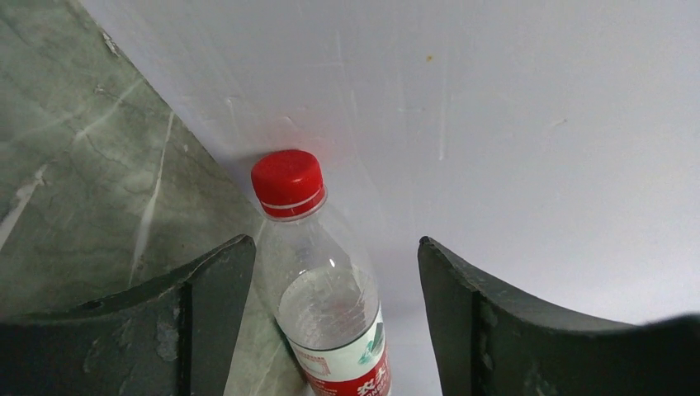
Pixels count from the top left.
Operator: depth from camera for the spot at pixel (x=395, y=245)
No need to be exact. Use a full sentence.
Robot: The depth at the spot at pixel (x=395, y=245) is 11 in.
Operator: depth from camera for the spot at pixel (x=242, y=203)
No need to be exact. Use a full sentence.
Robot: The depth at the spot at pixel (x=242, y=203) is 7 in.
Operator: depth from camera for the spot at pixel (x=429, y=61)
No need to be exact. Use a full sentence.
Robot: The depth at the spot at pixel (x=429, y=61) is 5 in.
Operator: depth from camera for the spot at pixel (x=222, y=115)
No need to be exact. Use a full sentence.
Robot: The depth at the spot at pixel (x=222, y=115) is 6 in.
